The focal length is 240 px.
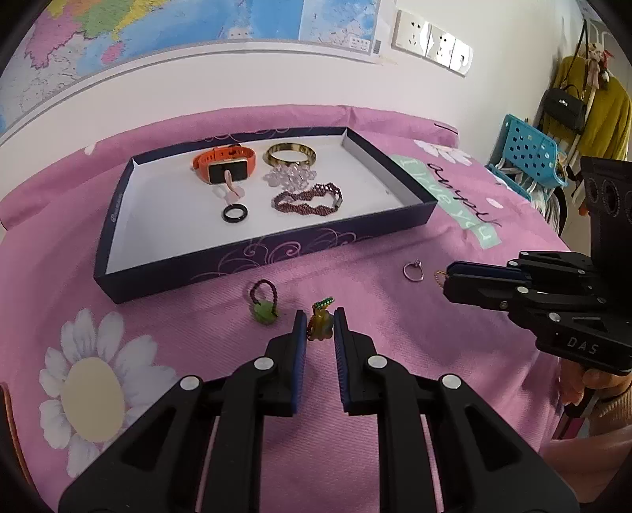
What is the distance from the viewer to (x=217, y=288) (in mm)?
155

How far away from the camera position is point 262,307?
144 millimetres

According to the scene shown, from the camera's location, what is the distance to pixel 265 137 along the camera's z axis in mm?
279

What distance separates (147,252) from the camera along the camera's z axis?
161mm

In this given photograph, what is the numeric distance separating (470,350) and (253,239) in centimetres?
17.5

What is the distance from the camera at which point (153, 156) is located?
22.3 cm

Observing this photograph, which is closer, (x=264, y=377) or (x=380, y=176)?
(x=264, y=377)

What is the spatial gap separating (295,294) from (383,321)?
2.49 inches

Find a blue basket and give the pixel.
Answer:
(525, 151)

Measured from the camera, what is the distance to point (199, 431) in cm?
5.3

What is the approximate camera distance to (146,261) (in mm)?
156

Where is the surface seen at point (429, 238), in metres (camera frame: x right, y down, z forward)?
(0.111, -0.016, 0.224)

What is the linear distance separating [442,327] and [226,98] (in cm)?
38.9

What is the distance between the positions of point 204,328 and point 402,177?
24.3 centimetres

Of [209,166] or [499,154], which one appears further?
[499,154]

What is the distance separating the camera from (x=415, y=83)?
1.258 feet

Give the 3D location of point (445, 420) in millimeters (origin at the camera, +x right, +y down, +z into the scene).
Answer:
(38, 50, 53)

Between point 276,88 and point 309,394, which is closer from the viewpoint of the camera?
point 309,394
